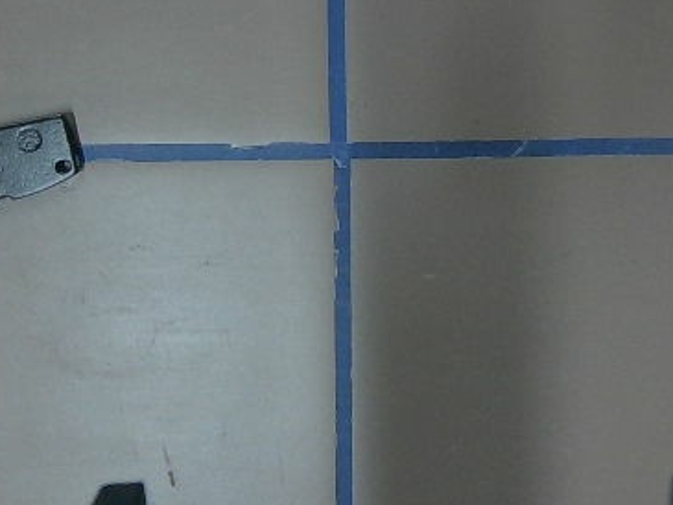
point <415, 2> observed depth - 0.475 m
point <587, 264> camera distance - 0.501 m
point <485, 240> depth (from camera) - 0.498 m
depth of point <585, 74> - 0.483 m
spatial distance point <485, 240> to point <485, 382> - 0.085 m
point <587, 264> → point <585, 74> length - 0.110 m
